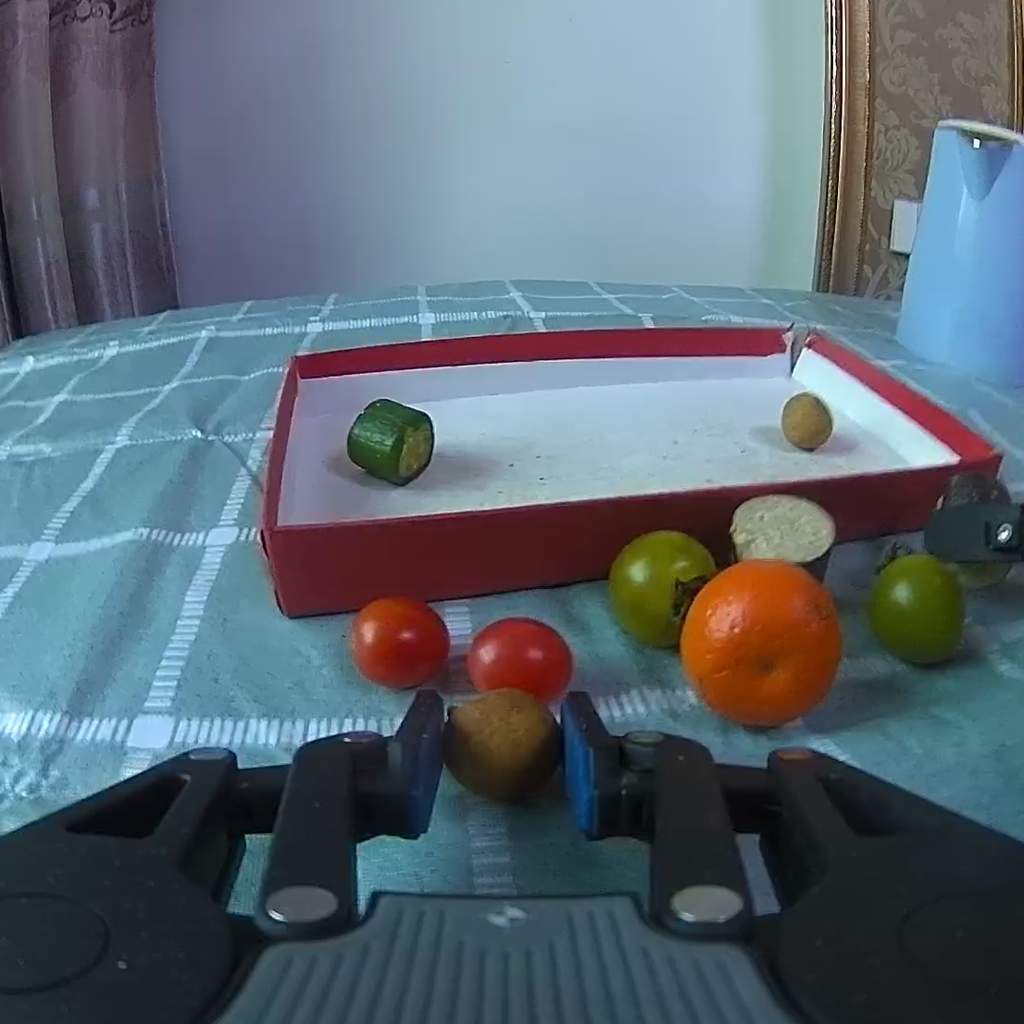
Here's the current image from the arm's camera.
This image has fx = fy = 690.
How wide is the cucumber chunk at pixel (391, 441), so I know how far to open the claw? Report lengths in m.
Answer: 0.036 m.
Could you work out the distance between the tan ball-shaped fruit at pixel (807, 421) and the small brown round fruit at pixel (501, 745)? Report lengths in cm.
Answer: 25.5 cm.
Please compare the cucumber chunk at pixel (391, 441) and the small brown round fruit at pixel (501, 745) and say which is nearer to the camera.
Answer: The small brown round fruit.
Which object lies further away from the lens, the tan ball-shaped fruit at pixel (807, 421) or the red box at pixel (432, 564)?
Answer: The tan ball-shaped fruit.
